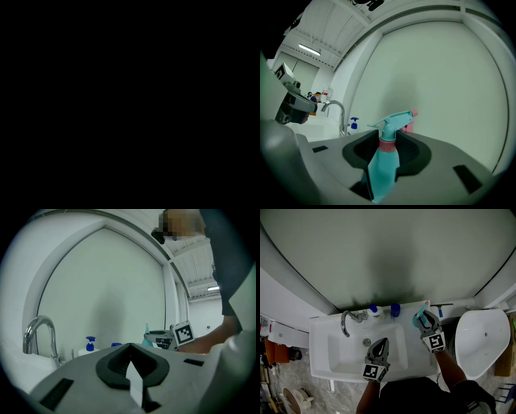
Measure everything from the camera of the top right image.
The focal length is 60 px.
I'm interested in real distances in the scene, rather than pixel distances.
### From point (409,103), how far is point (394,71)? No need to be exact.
12 inches.

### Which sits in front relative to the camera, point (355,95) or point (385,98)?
Point (385,98).

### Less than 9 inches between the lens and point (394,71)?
No.

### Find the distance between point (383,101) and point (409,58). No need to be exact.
17 inches.

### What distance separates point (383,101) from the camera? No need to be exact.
19 inches.

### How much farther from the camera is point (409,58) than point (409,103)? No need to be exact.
3 inches.

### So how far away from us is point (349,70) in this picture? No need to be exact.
27 inches.

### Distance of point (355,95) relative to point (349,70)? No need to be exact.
15 inches.

